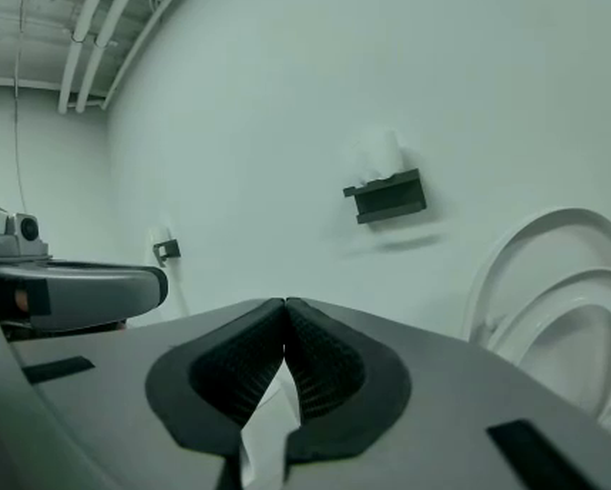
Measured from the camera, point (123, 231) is 155.8 centimeters away.
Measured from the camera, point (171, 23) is 71.8 centimeters away.
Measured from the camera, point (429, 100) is 40.7 centimeters away.
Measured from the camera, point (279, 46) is 51.8 centimeters away.
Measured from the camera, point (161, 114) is 91.3 centimeters away.
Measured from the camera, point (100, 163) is 145.4 centimeters away.
